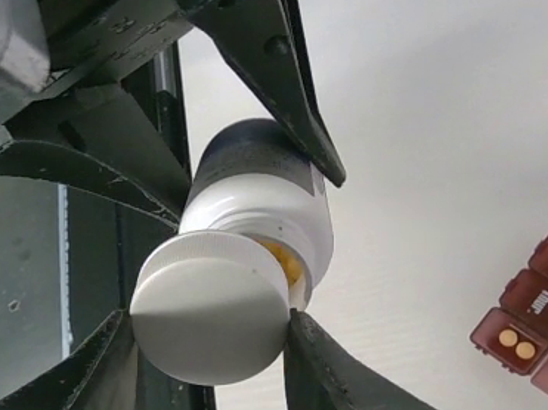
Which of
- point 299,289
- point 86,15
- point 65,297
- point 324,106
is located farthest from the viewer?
point 65,297

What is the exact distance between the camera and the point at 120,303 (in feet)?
1.601

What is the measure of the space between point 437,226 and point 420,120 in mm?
82

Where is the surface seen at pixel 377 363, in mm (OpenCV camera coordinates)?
(71, 109, 397)

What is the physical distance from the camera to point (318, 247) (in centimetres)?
18.0

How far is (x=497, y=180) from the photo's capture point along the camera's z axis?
0.406 metres

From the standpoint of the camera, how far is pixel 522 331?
0.352 meters

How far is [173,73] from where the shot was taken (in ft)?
1.800

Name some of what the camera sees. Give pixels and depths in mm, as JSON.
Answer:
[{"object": "cap", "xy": [209, 313], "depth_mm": 135}]

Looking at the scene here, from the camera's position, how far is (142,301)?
0.439ft

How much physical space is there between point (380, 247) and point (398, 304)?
0.044 m

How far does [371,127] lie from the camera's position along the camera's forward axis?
0.453 metres

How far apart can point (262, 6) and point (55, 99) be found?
7.1cm

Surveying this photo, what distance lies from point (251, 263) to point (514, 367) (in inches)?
10.70

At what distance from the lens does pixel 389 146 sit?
0.443 m

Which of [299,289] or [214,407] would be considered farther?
[214,407]

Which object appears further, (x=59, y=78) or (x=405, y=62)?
(x=405, y=62)

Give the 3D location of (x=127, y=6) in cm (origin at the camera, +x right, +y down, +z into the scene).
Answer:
(-3.7, -4.9, 14.5)
